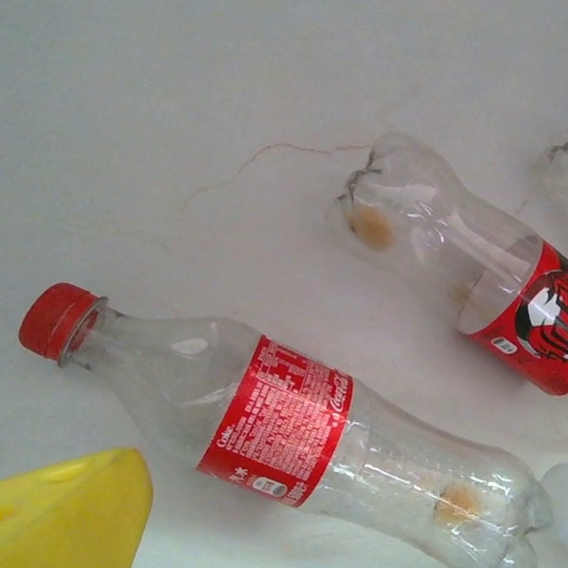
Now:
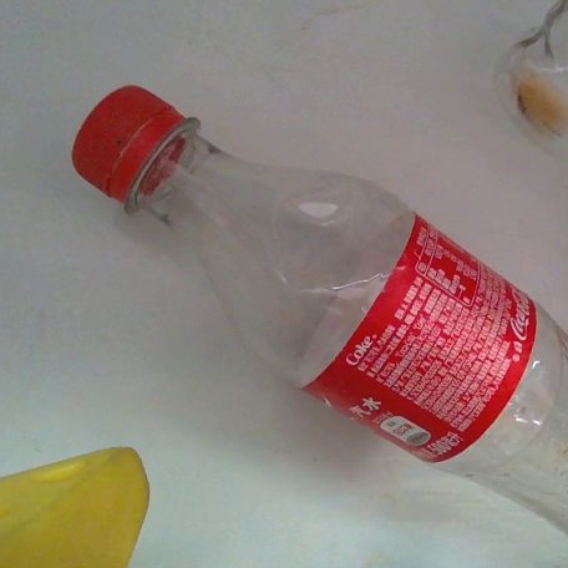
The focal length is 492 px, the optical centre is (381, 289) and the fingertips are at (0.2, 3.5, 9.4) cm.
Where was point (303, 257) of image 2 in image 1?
[182, 381]
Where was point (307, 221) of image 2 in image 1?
[183, 355]
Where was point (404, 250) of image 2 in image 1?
[249, 365]
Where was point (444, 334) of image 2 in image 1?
[281, 416]
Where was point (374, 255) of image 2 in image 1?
[228, 372]
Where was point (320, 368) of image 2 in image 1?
[202, 452]
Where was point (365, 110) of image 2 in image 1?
[238, 255]
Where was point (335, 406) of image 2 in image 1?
[220, 478]
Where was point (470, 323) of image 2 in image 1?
[299, 406]
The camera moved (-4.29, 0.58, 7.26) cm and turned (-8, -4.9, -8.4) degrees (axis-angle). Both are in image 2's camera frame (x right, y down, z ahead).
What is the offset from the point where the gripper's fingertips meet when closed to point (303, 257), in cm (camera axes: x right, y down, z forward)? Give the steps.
Match in image 1: (182, 381)
Lens distortion: small
With the camera's turn undone = (182, 381) rotated by (8, 4.9, 8.4) degrees = (226, 284)
Shift in x = 226 − 303 = -77 px
Pixels from centre = 226 − 381 = -155 px
Depth = (focal length × move right − pixels from centre × move ahead) / shift = (492 × (-4.29) − (-155) × 7.26) / (-77) = (-2110.68 − (-1125.3)) / (-77) = -985.38 / (-77) = 12.8 cm
Right of the camera = (x − centre x) × depth / focal length = (303 − 381) × 12.8 / 492 = -2.0 cm
Down from the camera = (y − centre y) × depth / focal length = (257 − 289) × 12.8 / 492 = -0.8 cm
Offset = (right, down, depth) − fingertips = (-2.0, -0.8, 12.8) − (0.2, 3.5, 9.4) = (-2.2, -4.3, 3.4) cm
Between the fingers? no
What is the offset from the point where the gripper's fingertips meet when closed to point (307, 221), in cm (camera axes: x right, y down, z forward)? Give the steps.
Match in image 1: (183, 355)
Lens distortion: small
With the camera's turn undone = (183, 355) rotated by (8, 4.9, 8.4) degrees = (229, 260)
Shift in x = 229 − 307 = -78 px
Pixels from centre = 229 − 381 = -152 px
Depth = (focal length × move right − pixels from centre × move ahead) / shift = (492 × (-4.29) − (-152) × 7.26) / (-78) = (-2110.68 − (-1103.52)) / (-78) = -1007.16 / (-78) = 12.9 cm
Right of the camera = (x − centre x) × depth / focal length = (307 − 381) × 12.9 / 492 = -1.9 cm
Down from the camera = (y − centre y) × depth / focal length = (221 − 289) × 12.9 / 492 = -1.8 cm
Offset = (right, down, depth) − fingertips = (-1.9, -1.8, 12.9) − (0.2, 3.5, 9.4) = (-2.1, -5.3, 3.5) cm
Between the fingers? no
